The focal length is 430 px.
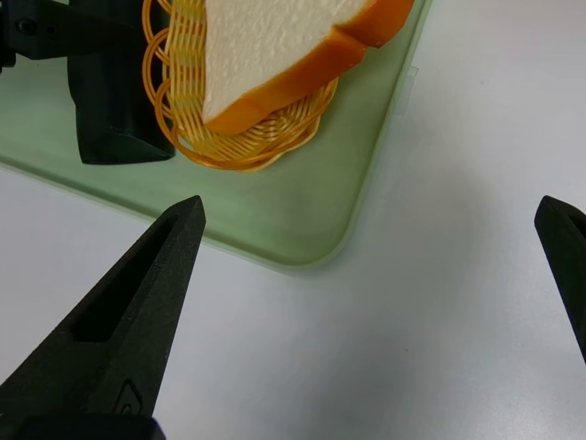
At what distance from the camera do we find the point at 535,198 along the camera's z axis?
22.2 cm

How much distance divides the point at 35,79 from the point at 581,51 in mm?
383

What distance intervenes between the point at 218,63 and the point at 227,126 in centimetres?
3.5

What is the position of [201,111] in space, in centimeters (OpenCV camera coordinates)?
(-5.2, -6.2, 25.7)

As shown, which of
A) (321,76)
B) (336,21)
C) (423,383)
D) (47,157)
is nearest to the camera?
(336,21)

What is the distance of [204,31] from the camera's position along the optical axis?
0.897 feet

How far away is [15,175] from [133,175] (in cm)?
10.7

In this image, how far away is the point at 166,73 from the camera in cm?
25.7

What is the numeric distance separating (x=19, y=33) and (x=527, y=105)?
260 millimetres

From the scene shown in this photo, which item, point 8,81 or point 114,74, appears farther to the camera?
point 8,81

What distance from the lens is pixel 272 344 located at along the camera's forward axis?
254mm

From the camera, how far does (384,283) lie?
23.9 cm

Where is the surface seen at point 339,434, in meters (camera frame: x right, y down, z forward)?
(0.025, 0.117, 0.231)

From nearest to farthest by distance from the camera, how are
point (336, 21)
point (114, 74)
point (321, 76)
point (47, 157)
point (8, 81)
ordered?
point (336, 21) < point (321, 76) < point (114, 74) < point (47, 157) < point (8, 81)

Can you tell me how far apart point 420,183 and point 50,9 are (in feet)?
0.670

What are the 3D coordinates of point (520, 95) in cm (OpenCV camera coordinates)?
(12.9, -7.0, 23.5)

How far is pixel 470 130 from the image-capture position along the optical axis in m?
0.240

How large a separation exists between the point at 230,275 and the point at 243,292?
0.014 m

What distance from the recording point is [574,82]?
0.226m

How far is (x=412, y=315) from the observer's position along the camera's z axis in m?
0.231

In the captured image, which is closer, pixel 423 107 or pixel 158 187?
pixel 423 107

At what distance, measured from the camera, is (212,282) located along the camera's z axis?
0.899ft
